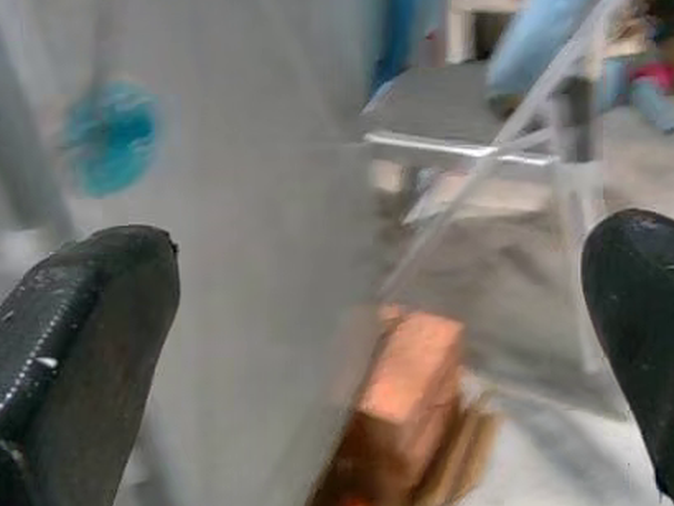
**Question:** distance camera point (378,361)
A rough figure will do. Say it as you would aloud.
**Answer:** Ninety-five centimetres.

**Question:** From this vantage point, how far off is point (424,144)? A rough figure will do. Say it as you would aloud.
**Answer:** One hundred one centimetres.

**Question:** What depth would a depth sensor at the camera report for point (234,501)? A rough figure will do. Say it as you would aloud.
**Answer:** Sixty-two centimetres.

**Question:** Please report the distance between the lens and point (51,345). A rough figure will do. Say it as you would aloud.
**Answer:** Seven centimetres.

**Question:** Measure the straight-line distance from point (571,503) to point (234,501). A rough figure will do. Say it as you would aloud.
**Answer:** Fifty-five centimetres.

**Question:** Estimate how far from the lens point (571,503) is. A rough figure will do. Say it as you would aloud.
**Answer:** Ninety-five centimetres.

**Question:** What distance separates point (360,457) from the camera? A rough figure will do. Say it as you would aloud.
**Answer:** Ninety-four centimetres.

